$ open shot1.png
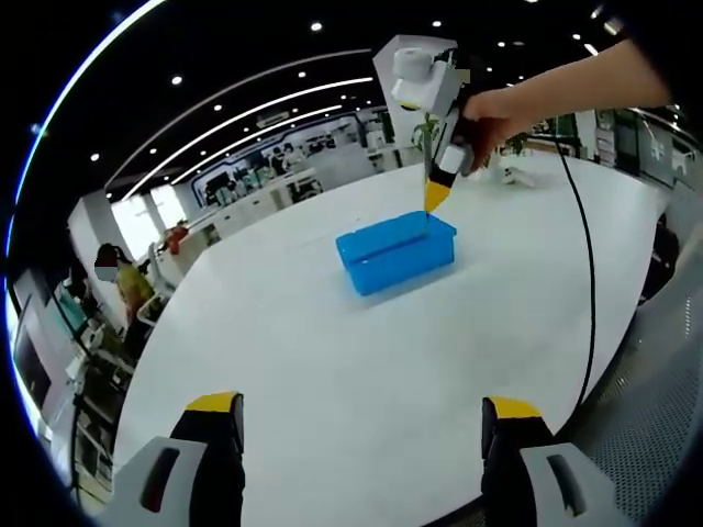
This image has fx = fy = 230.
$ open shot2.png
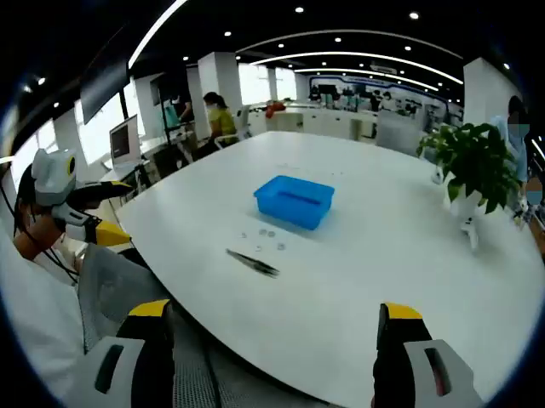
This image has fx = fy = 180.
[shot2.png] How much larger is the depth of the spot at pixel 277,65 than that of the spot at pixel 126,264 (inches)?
172.9
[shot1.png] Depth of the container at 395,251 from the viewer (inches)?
12.3
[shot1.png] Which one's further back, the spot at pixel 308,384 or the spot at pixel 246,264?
spot at pixel 246,264
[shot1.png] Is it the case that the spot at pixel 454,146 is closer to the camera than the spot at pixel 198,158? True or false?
true
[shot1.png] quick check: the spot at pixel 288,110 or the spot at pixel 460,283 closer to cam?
spot at pixel 460,283
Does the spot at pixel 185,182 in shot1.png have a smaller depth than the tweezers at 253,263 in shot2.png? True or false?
false
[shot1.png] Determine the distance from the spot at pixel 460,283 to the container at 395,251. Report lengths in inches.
3.9
